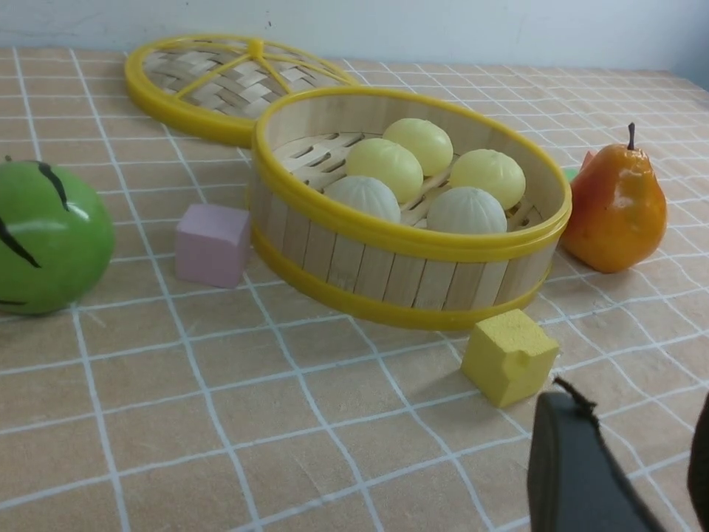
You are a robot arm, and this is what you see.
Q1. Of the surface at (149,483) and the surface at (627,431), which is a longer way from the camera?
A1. the surface at (627,431)

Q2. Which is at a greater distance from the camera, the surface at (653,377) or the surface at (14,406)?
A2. the surface at (653,377)

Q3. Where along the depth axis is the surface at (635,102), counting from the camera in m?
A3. 0.870 meters

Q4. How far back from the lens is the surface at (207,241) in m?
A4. 0.377 meters

